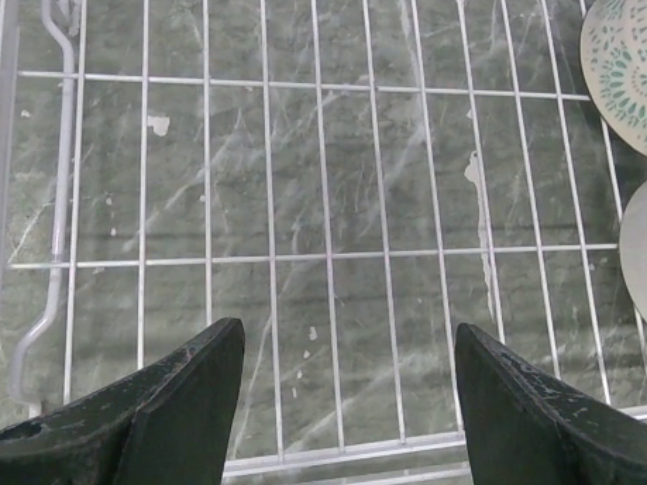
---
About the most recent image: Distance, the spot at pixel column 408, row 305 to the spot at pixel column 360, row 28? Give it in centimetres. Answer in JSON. {"result_cm": 16.8}
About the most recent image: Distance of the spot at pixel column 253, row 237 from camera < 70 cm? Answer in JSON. {"result": true}
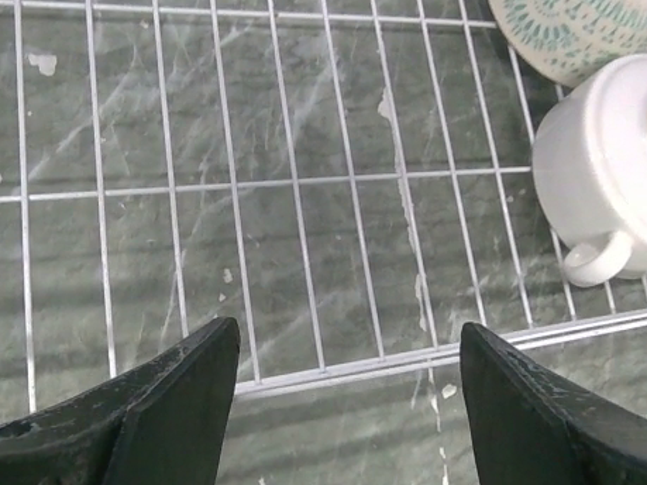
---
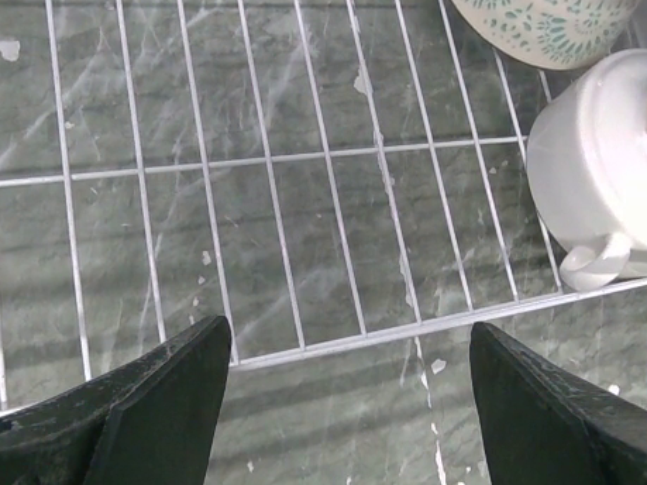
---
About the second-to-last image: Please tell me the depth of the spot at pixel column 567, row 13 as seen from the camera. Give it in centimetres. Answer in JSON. {"result_cm": 27.2}
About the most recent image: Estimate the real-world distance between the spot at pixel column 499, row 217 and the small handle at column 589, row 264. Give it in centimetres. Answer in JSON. {"result_cm": 8.5}
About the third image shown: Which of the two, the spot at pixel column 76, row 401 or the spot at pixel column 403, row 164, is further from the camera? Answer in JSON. {"result": "spot at pixel column 403, row 164"}
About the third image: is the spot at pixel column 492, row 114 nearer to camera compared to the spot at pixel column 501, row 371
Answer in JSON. {"result": false}
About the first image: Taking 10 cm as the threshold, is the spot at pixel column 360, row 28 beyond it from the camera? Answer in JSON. {"result": true}
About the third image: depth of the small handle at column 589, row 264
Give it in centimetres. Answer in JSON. {"result_cm": 23.6}
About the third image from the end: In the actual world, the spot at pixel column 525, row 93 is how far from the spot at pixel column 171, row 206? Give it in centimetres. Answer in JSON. {"result_cm": 22.4}
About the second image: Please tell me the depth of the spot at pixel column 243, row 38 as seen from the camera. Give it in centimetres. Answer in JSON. {"result_cm": 30.8}
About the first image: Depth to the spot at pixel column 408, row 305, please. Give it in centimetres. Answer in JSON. {"result_cm": 29.4}
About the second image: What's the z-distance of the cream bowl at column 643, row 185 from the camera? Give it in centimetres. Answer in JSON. {"result_cm": 23.3}
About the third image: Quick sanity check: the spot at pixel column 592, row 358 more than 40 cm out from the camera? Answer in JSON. {"result": false}
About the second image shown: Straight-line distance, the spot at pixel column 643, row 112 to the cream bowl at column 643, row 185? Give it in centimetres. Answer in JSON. {"result_cm": 3.5}
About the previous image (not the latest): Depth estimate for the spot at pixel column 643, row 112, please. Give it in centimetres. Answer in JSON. {"result_cm": 24.1}
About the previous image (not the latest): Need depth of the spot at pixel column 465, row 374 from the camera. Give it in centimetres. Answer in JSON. {"result_cm": 14.6}
